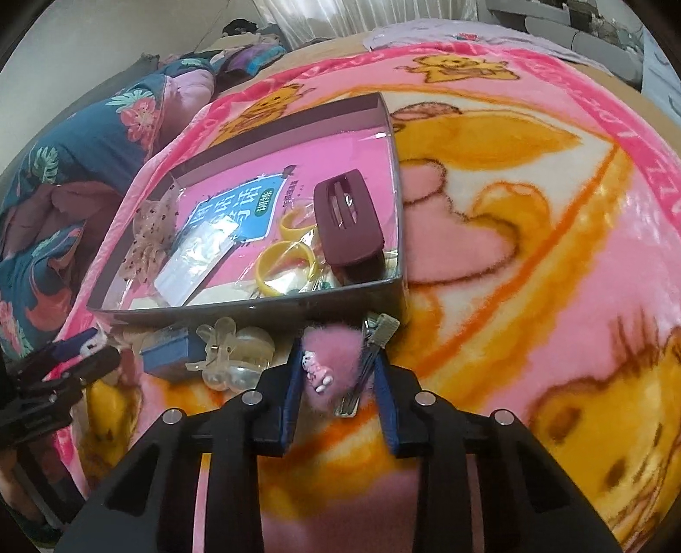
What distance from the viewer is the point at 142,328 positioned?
0.532ft

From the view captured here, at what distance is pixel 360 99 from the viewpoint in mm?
228

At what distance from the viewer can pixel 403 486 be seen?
81 millimetres

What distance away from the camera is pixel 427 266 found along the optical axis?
0.142 meters

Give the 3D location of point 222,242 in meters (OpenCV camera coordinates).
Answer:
(-0.091, -0.026, 0.191)

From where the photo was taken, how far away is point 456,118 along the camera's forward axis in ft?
0.722

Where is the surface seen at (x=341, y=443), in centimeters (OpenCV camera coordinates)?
(0.1, 7.2, 10.0)

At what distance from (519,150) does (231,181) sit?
295 mm

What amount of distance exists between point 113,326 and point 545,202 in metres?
0.402

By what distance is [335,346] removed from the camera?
4.31 inches

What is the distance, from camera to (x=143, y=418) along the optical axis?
0.426ft

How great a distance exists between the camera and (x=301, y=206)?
0.610ft

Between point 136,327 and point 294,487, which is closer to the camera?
point 294,487

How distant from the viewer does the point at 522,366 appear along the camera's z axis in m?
0.094

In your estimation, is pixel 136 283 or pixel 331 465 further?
pixel 136 283

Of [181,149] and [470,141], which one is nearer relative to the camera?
[470,141]

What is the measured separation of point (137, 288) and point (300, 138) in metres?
0.242

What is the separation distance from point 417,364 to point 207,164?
0.337m

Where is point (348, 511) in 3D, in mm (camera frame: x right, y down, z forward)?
(4, 98, 80)

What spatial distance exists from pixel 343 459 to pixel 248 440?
0.184 feet

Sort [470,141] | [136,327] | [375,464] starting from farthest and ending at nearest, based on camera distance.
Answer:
[470,141]
[136,327]
[375,464]

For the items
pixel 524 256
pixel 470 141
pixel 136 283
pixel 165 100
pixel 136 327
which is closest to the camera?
pixel 524 256

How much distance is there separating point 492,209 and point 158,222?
275 mm
